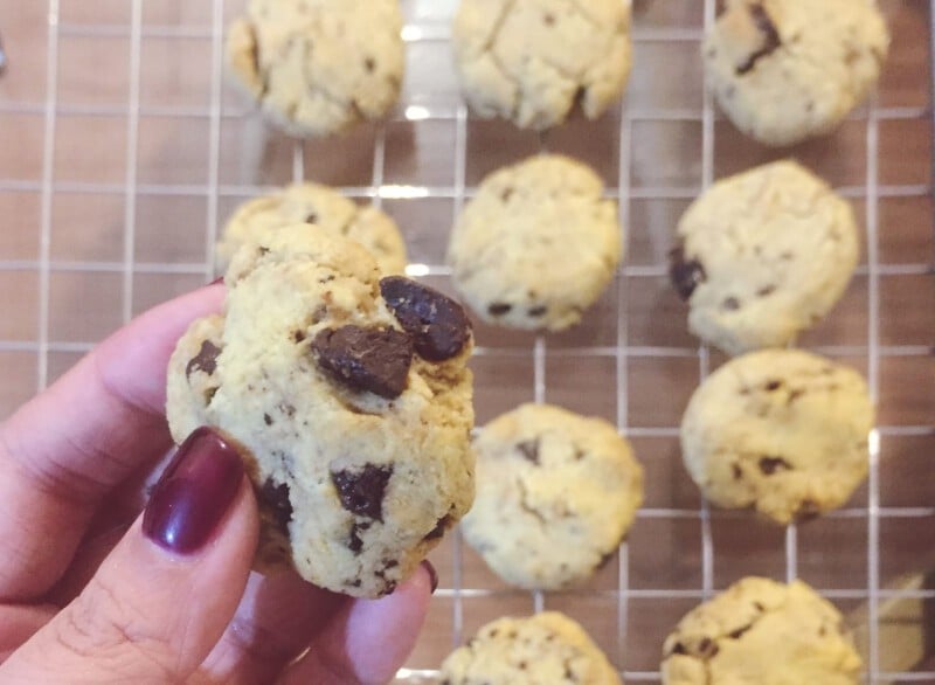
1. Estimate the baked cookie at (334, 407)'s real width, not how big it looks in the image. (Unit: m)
approximately 0.038 m
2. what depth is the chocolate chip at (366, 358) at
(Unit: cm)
approximately 16.2 cm
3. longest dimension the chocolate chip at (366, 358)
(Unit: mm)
approximately 12 mm
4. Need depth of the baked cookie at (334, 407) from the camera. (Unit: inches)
approximately 6.5 in
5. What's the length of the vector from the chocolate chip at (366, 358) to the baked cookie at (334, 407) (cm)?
approximately 0.8 cm
